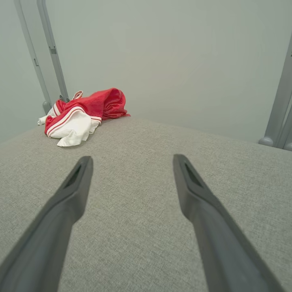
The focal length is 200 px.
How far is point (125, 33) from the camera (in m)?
0.724
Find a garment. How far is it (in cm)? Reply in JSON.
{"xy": [87, 109], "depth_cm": 44.8}
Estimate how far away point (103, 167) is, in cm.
31.8
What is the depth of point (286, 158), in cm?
30.0
